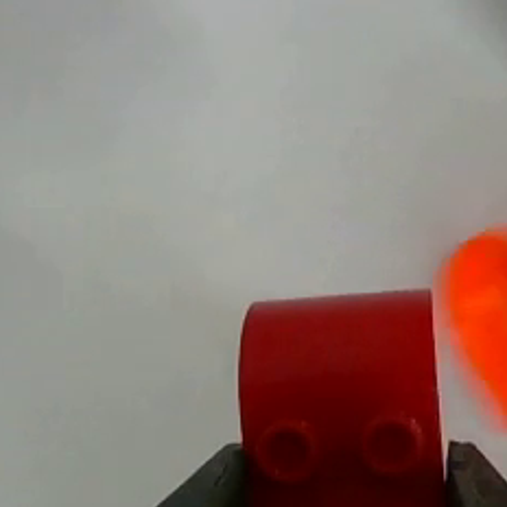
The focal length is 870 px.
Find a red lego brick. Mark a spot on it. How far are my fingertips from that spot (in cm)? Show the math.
Where the fingertips would meet: pixel (354, 463), depth ≈ 14.9 cm
Red lego brick: pixel (342, 479), depth ≈ 12.9 cm
Forward = object depth − fingertip depth = 12.9 − 14.9 = -2.0 cm
Right of the fingertips ≈ -0.1 cm
Down from the fingertips ≈ 0.0 cm
Distance = √(forward² + right² + down²) = √((-2.0)² + (-0.1)² + 0.0²) = 2.0 cm
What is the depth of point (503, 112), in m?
0.26
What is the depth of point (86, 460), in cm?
26.9
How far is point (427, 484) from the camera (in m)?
0.13
